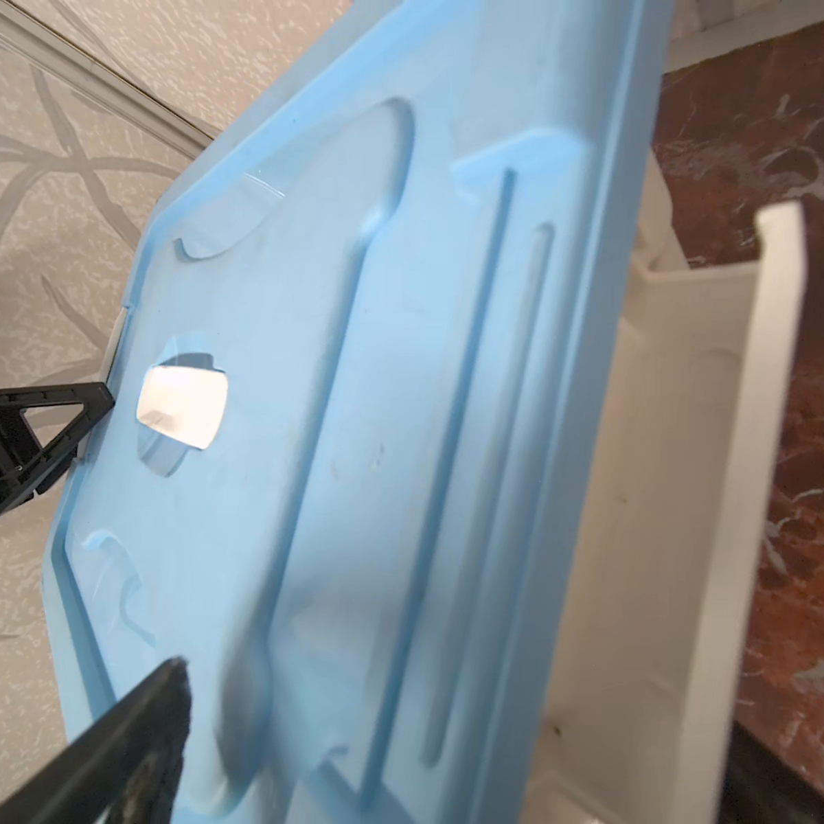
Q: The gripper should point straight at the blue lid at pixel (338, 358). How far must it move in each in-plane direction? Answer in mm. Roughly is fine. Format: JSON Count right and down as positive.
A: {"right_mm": -16, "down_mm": -47}
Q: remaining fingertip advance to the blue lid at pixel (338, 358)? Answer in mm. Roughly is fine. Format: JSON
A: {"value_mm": 50}
